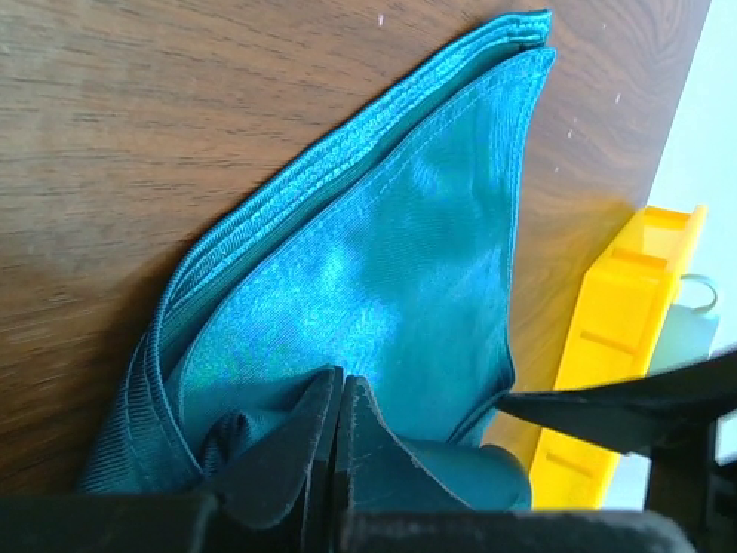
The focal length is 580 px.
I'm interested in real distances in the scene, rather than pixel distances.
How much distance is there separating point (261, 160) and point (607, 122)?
29.6 centimetres

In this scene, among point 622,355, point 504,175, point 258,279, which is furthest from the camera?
point 622,355

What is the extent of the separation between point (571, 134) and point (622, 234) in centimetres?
25.2

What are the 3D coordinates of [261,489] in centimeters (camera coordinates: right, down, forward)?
(-1.4, 2.8, 7.5)

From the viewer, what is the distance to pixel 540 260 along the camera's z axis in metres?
0.312

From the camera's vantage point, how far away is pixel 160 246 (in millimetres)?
94

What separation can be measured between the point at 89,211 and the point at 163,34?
0.027 m

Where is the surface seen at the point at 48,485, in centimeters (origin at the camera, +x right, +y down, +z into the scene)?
(-5.0, 3.3, 8.9)

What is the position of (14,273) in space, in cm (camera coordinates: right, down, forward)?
(-4.6, 0.0, 7.5)

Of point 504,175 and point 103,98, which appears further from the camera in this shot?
point 504,175

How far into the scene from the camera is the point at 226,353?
0.113 m

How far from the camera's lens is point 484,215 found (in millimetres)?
195

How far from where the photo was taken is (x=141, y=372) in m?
0.095

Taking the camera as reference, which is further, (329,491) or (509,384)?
(509,384)

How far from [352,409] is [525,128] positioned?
0.444ft

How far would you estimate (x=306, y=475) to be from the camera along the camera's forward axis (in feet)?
0.265

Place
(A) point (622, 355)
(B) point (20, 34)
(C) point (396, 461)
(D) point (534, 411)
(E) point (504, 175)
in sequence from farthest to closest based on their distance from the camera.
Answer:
(A) point (622, 355) → (D) point (534, 411) → (E) point (504, 175) → (C) point (396, 461) → (B) point (20, 34)

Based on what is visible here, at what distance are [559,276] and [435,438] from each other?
0.188 meters

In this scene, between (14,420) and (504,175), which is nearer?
(14,420)

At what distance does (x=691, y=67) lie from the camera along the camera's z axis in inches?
26.31

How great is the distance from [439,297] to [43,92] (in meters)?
0.136

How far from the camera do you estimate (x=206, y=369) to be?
0.359 ft

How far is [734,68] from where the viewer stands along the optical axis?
649 mm
